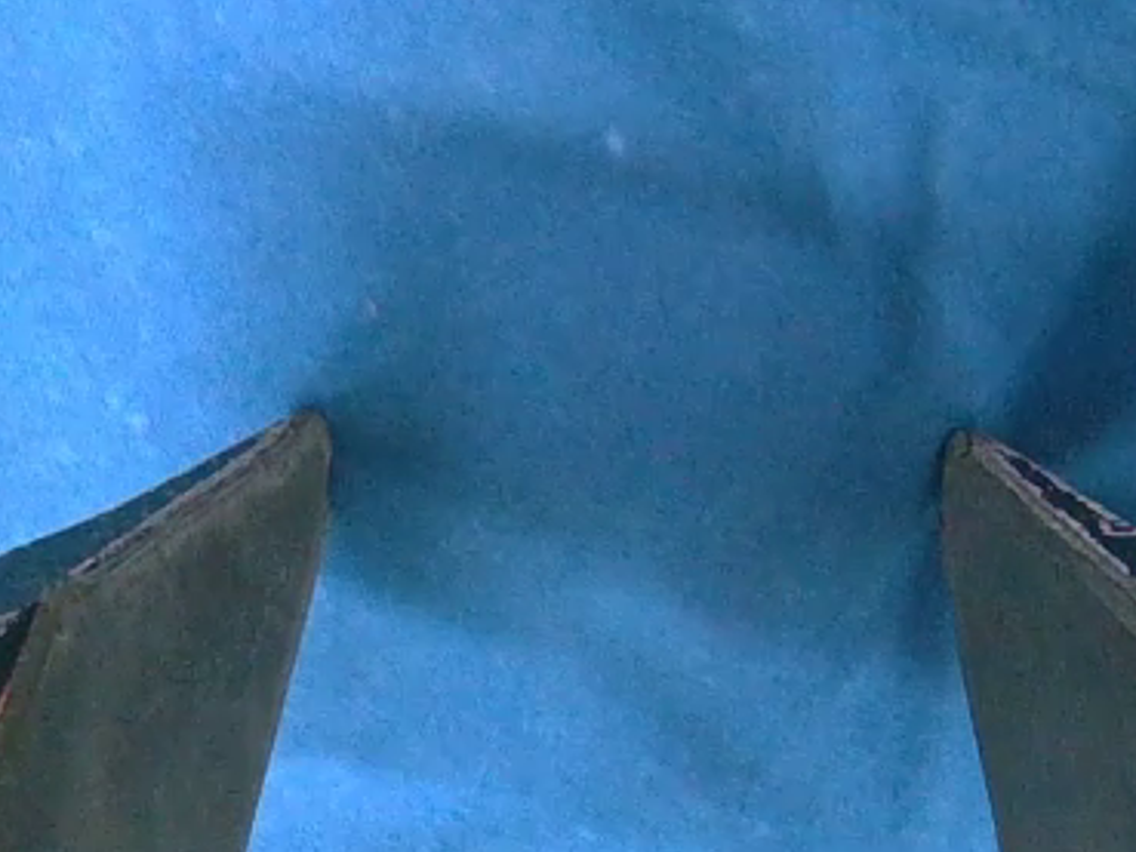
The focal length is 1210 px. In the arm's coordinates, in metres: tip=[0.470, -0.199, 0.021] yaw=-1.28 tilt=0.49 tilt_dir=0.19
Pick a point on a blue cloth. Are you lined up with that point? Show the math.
Blue cloth: at (672, 44)
Spot straight below the gripper: (631, 455)
Error right in the image ≈ 0.005 m
Error up in the image ≈ 0.052 m
Image right, in the arm's axes = (cos(yaw), sin(yaw)) = (cos(-1.28), sin(-1.28)) = (0.287, -0.958)
Image up, in the arm's axes = (-sin(yaw), cos(yaw)) = (0.958, 0.287)
Move = error right × image right + error up × image up = 0.005 × (0.287, -0.958) + 0.052 × (0.958, 0.287) = (0.051, 0.010) m
Goal = tip + move = (0.470, -0.199) + (0.051, 0.010) = (0.521, -0.189) m
Length of the move = √(0.051² + 0.010²) = 0.052 m
Lined up (within 0.02 m)? 0.052 ≥ 0.02, so no
